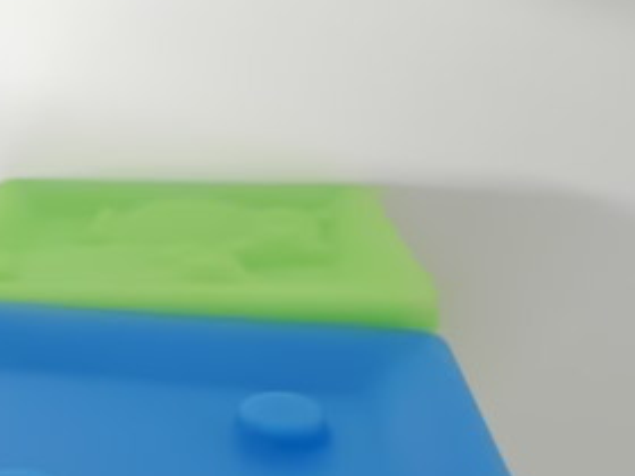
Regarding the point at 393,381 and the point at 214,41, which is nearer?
the point at 393,381

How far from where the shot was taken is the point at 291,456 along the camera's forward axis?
8.8 centimetres

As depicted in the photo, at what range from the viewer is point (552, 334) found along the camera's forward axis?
173mm

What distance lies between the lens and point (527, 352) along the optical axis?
173mm

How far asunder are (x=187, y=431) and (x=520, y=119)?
90mm

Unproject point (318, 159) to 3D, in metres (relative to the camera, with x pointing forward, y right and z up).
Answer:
(0.164, 0.000, 0.011)

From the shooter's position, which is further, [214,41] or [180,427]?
[214,41]

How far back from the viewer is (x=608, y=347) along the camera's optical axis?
17.4 cm

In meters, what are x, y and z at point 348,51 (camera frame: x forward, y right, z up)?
(0.161, 0.004, 0.026)

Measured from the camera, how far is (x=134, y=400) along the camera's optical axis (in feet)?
0.314

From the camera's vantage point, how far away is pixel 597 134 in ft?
0.547

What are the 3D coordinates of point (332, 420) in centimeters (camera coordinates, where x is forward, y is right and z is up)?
(9.5, 0.1, -1.5)

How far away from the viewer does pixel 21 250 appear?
0.128 meters

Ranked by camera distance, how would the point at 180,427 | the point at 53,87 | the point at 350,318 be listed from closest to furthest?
the point at 180,427
the point at 350,318
the point at 53,87

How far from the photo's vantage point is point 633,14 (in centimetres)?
16.3

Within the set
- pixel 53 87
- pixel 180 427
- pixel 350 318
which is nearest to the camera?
pixel 180 427

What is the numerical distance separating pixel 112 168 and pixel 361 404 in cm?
7.5

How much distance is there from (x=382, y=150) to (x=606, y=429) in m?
0.055

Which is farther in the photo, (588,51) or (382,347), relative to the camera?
(588,51)

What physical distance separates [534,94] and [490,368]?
40 mm

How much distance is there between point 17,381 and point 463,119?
3.41 inches

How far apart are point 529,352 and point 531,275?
1.2 centimetres

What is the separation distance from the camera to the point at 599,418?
0.177 m
